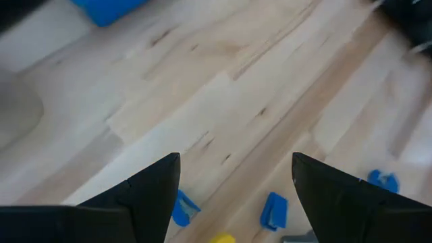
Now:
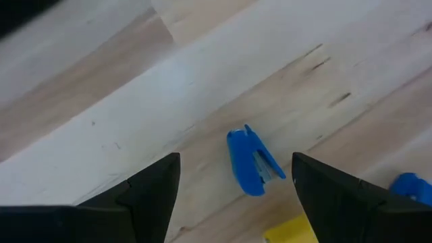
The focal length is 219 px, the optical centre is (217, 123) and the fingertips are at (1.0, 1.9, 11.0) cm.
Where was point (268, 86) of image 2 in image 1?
[184, 159]
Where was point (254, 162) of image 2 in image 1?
[181, 206]
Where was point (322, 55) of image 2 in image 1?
[210, 136]
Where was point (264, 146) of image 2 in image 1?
[186, 196]
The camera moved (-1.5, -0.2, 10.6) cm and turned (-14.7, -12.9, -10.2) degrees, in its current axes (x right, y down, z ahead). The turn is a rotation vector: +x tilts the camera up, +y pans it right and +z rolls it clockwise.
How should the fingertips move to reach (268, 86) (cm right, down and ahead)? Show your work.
Same point in image 1: (184, 159)
Lens distortion: small
Corrected for the turn = (184, 159) rotated by (14.7, 12.9, 10.2) degrees = (233, 100)
Parallax in x = 233 - 268 = -35 px
Pixels from centre = 233 - 217 = 16 px
Depth = (focal length * move right - pixels from centre * move ahead) / parallax = (219 * (-1.5) - 16 * 10.6) / (-35) = (-328.5 - 169.6) / (-35) = -498.1 / (-35) = 14.2 cm
Right of the camera = (x - centre x) * depth / focal length = (268 - 217) * 14.2 / 219 = 3.3 cm
Down from the camera = (y - centre y) * depth / focal length = (86 - 123) * 14.2 / 219 = -2.4 cm
Offset = (right, down, depth) - fingertips = (3.3, -2.4, 14.2) - (1.0, 1.9, 11.0) = (2.3, -4.3, 3.2) cm
Would the fingertips close on that exact spot? no
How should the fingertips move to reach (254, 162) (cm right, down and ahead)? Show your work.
Same point in image 1: (181, 206)
Lens distortion: small
Corrected for the turn = (181, 206) rotated by (14.7, 12.9, 10.2) degrees = (223, 143)
Parallax in x = 223 - 254 = -31 px
Pixels from centre = 223 - 217 = 6 px
Depth = (focal length * move right - pixels from centre * move ahead) / parallax = (219 * (-1.5) - 6 * 10.6) / (-31) = (-328.5 - 63.6) / (-31) = -392.1 / (-31) = 12.6 cm
Right of the camera = (x - centre x) * depth / focal length = (254 - 217) * 12.6 / 219 = 2.1 cm
Down from the camera = (y - centre y) * depth / focal length = (162 - 123) * 12.6 / 219 = 2.2 cm
Offset = (right, down, depth) - fingertips = (2.1, 2.2, 12.6) - (1.0, 1.9, 11.0) = (1.1, 0.3, 1.6) cm
Would the fingertips close on that exact spot? maybe
